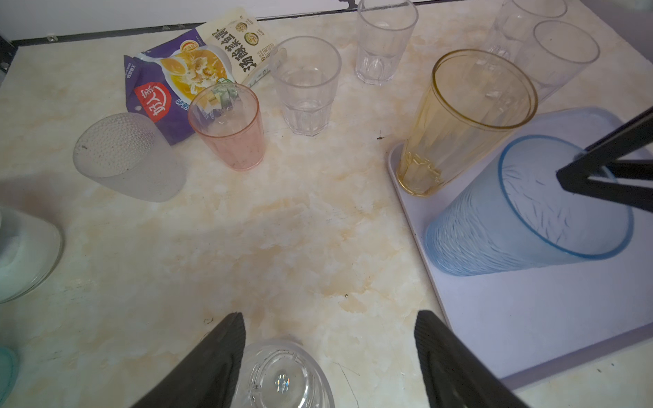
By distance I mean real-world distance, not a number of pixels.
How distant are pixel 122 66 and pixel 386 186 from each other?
453mm

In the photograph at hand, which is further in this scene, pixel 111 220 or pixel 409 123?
pixel 409 123

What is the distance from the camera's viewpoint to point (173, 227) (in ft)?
0.903

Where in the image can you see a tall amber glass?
(459,118)

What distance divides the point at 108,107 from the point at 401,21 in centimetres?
44.7

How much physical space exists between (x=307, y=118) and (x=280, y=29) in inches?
9.71

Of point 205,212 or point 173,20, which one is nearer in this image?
point 205,212

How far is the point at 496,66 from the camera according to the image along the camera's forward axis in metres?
0.198

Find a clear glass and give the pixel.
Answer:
(279, 377)

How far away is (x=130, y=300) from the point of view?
9.67 inches

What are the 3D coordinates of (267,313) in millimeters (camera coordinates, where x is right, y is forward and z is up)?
(-60, 245, -105)

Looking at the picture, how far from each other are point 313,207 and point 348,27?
0.354m

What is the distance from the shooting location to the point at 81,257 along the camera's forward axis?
0.259m

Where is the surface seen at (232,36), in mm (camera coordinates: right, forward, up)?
(-150, 364, 251)

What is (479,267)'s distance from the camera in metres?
0.201

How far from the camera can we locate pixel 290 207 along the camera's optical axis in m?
0.290

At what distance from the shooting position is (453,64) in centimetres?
20.0

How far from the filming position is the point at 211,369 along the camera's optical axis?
7.3cm

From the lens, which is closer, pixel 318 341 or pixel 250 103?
pixel 318 341
